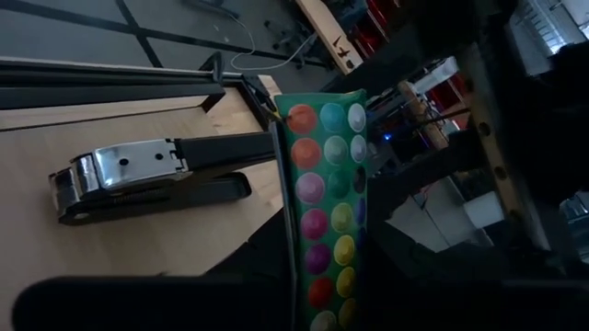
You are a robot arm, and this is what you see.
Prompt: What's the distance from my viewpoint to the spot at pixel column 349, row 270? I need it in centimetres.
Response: 7.6 cm

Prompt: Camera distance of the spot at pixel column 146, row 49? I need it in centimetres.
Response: 182.6 cm

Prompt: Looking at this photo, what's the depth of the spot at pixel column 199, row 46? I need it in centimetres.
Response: 227.7 cm

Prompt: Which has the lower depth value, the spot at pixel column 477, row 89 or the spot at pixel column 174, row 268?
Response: The spot at pixel column 477, row 89

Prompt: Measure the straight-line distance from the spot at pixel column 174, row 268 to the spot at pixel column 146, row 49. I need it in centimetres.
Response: 200.4 cm

